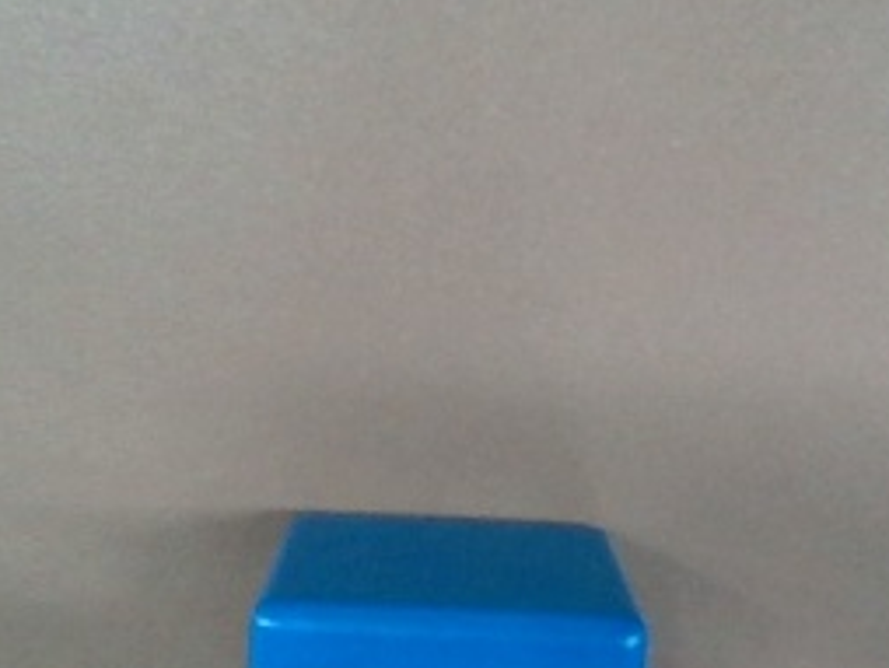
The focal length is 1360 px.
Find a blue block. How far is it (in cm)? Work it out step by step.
Location: (390, 617)
Edges: (257, 619), (638, 619)
Span in the image = 638 − 257 = 381 px
True span ≈ 4.8 cm
Depth = focal length × true span ÷ span in the image = 1360 × 4.8 ÷ 381 = 17.1 cm
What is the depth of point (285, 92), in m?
0.198
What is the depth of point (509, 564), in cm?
19.1
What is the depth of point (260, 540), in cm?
21.1
